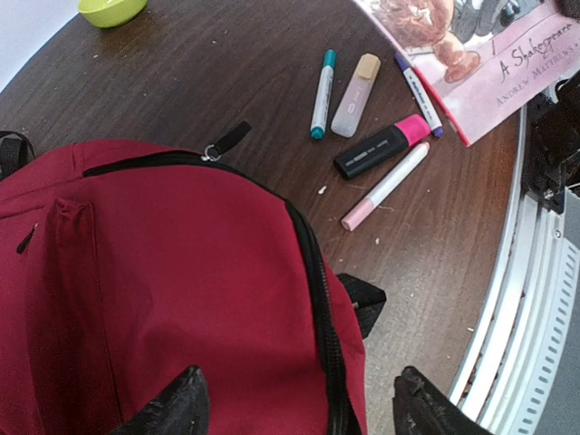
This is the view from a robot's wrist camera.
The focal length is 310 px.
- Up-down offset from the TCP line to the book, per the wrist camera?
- up 112 mm
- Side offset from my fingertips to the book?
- right 76 mm
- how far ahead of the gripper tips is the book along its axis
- 56 mm
